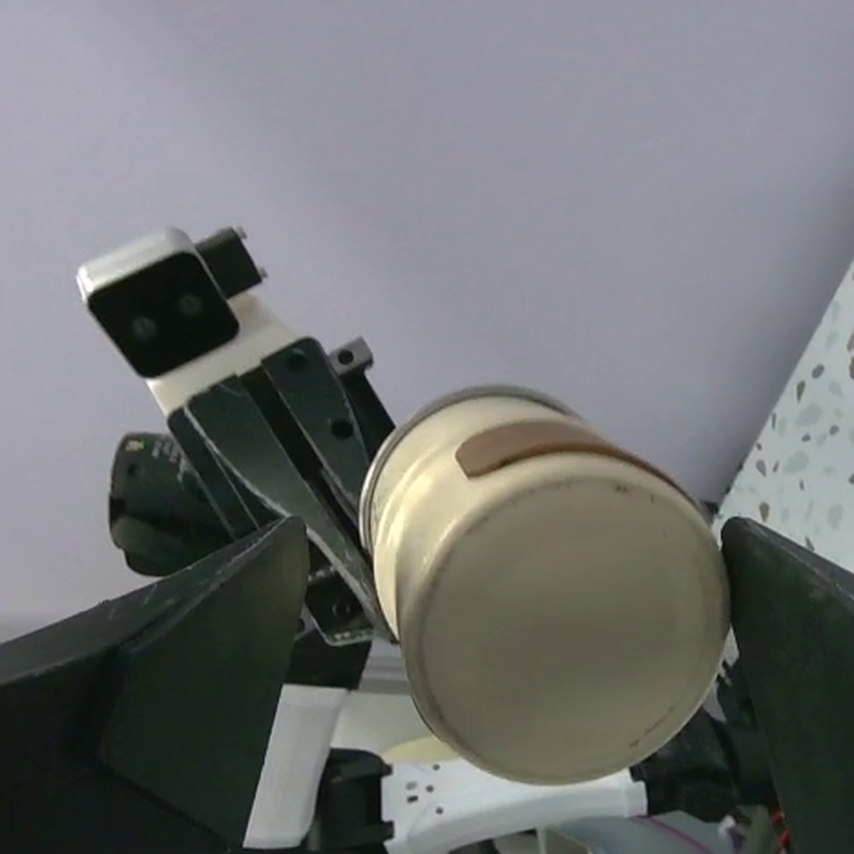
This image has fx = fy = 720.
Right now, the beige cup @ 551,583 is 26 mm from the gripper tips.
